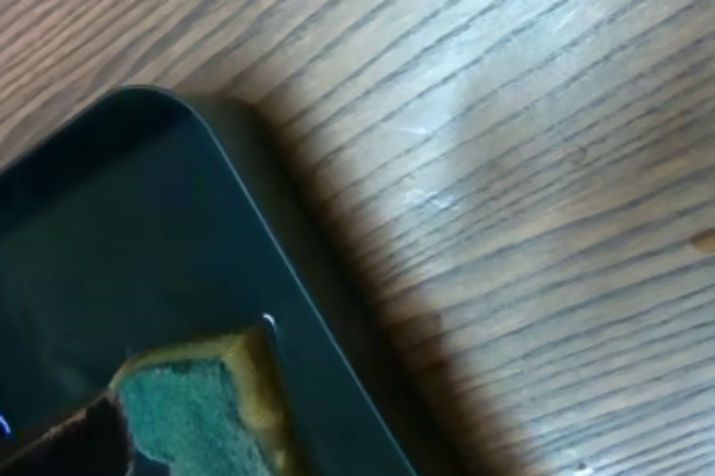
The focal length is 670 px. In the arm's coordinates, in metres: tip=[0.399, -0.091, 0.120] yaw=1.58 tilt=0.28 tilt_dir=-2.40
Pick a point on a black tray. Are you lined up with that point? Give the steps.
Black tray: pixel (137, 244)
Spot straight below the gripper: (522, 208)
Gap right in the image ≈ -0.139 m
Gap up in the image ≈ -0.021 m
Image right, in the arm's axes = (cos(yaw), sin(yaw)) = (cos(1.58), sin(1.58)) = (-0.009, 1.000)
Image up, in the arm's axes = (-sin(yaw), cos(yaw)) = (-1.000, -0.009)
Move = gap right × image right + gap up × image up = -0.139 × (-0.009, 1.000) + (-0.021) × (-1.000, -0.009) = (0.022, -0.139) m
Goal = tip + move = (0.399, -0.091) + (0.022, -0.139) = (0.421, -0.230) m
Length of the move = √(0.022² + (-0.139)²) = 0.141 m
Lined up (within 0.02 m)? 0.141 ≥ 0.02, so no
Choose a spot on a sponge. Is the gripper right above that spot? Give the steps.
Sponge: pixel (196, 390)
Spot straight below the gripper: (522, 208)
Gap right in the image ≈ -0.105 m
Gap up in the image ≈ -0.062 m
Image right, in the arm's axes = (cos(yaw), sin(yaw)) = (cos(1.58), sin(1.58)) = (-0.009, 1.000)
Image up, in the arm's axes = (-sin(yaw), cos(yaw)) = (-1.000, -0.009)
Move = gap right × image right + gap up × image up = -0.105 × (-0.009, 1.000) + (-0.062) × (-1.000, -0.009) = (0.063, -0.104) m
Goal = tip + move = (0.399, -0.091) + (0.063, -0.104) = (0.462, -0.195) m
Length of the move = √(0.063² + (-0.104)²) = 0.122 m
Lined up (within 0.02 m)? 0.122 ≥ 0.02, so no
